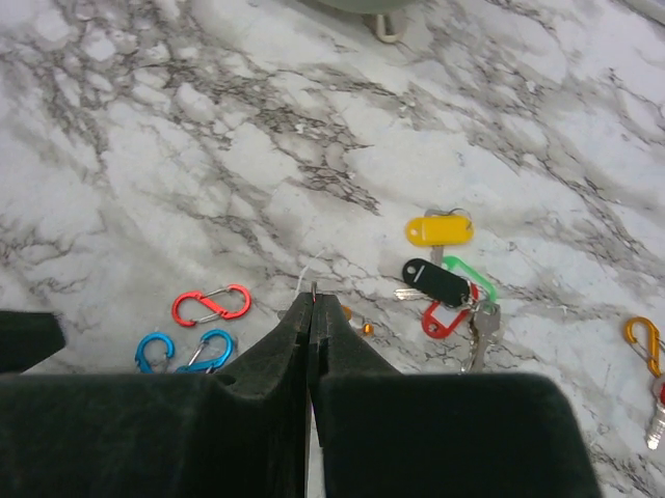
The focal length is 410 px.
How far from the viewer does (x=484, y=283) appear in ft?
0.95

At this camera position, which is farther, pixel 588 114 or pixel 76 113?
pixel 588 114

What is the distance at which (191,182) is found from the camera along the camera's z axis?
29.7cm

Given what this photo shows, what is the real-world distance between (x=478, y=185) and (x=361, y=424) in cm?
31.3

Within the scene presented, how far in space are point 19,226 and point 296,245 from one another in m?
0.19

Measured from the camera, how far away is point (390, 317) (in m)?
0.28

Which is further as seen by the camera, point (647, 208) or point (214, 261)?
point (647, 208)

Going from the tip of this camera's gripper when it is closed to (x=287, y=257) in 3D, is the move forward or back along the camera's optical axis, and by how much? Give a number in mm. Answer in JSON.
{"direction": "forward", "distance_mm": 138}

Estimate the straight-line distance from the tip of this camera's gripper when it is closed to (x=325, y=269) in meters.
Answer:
0.14

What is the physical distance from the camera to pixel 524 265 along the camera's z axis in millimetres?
302

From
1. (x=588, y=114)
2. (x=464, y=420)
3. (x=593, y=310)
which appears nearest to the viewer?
(x=464, y=420)

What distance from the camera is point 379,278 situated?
28.9 centimetres

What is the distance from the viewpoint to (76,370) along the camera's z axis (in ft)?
0.83

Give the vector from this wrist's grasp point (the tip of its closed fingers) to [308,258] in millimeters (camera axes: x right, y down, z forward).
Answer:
(-12, -13, 139)

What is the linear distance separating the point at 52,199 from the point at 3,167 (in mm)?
44

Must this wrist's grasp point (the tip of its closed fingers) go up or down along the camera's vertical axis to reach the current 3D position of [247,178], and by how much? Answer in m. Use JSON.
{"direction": "up", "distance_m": 0.071}

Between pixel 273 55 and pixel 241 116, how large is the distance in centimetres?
6.4

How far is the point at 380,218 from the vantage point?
30.2 cm

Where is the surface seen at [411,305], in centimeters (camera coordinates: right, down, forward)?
(5.4, 3.8, 28.5)

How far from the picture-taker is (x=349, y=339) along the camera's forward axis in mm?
98

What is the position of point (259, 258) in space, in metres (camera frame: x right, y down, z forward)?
(-0.052, 0.005, 0.285)

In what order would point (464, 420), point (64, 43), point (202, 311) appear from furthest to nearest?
point (64, 43) > point (202, 311) > point (464, 420)

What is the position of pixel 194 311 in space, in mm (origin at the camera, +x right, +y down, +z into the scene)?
(-93, 40, 271)

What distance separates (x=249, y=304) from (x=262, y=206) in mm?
72

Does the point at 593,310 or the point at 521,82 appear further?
the point at 521,82

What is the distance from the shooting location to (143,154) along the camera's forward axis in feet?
0.98

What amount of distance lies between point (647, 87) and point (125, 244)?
17.96 inches
